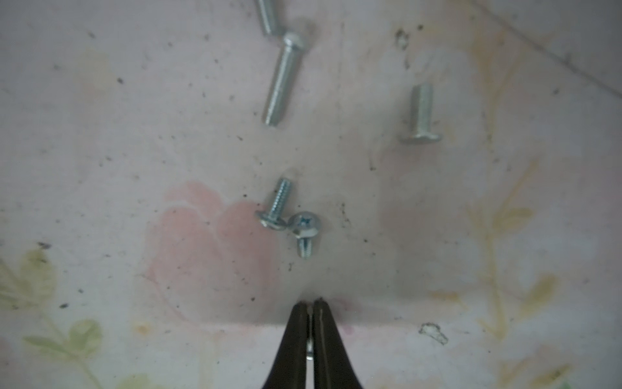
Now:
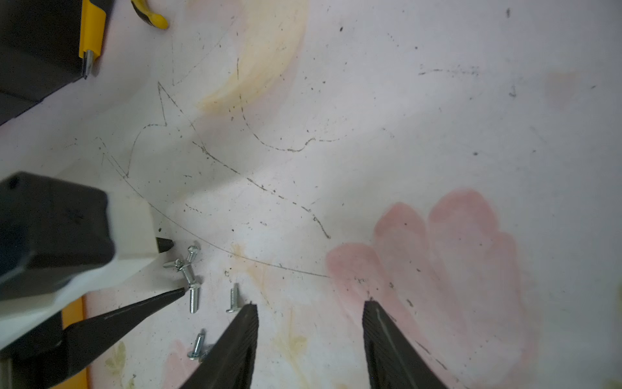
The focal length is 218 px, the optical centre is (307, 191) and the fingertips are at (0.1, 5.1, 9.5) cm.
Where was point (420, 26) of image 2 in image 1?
out of view
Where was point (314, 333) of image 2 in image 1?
[551, 208]
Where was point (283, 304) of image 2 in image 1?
[521, 148]
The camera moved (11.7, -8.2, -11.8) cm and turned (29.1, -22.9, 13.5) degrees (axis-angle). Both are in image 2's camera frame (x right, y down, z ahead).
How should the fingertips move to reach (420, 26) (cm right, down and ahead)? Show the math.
Same point in image 1: out of view, so can't triangulate
Depth by eye ~ 14.3 cm
Right of the camera ~ 7.4 cm
Down from the camera ~ -10.1 cm
From the fingertips = (right, down, depth) - fingertips = (7.4, -10.1, 14.3) - (0.1, 5.1, 9.5) = (7.3, -15.2, 4.8) cm
Would the fingertips close on that exact spot? no
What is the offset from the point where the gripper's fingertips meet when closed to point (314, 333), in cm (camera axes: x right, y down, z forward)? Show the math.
Same point in image 1: (551, 208)
Lens distortion: small
Corrected for the turn = (551, 208) rotated by (-29.1, 22.9, -13.5) degrees = (1071, 264)
Disparity in x = 1071 - 314 = 757 px
Pixels from centre = 1071 - 307 = 764 px
Depth = (focal length * move right - pixels from centre * move ahead) / disparity = (218 * 11.7 - 764 * (-11.8)) / 757 = (2550.6 - (-9015.2)) / 757 = 11565.8 / 757 = 15.3 cm
Right of the camera ~ 0.5 cm
Down from the camera ~ 9.3 cm
From the fingertips = (right, down, depth) - fingertips = (0.5, 9.3, 15.3) - (0.1, 5.1, 9.5) = (0.4, 4.2, 5.8) cm
Would the fingertips close on that exact spot? no
